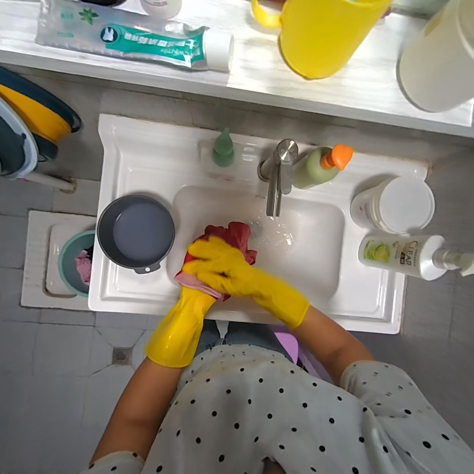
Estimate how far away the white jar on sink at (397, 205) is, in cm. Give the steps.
Opposite edges: (350, 206), (435, 206)
Physical size: about 20.9 cm
Size in the image = 435 - 350 = 85 px
Focal length: about 210 px
Distance = focal length * physical size / size in the image = 210 * 20.9 / 85 = 51.6 cm
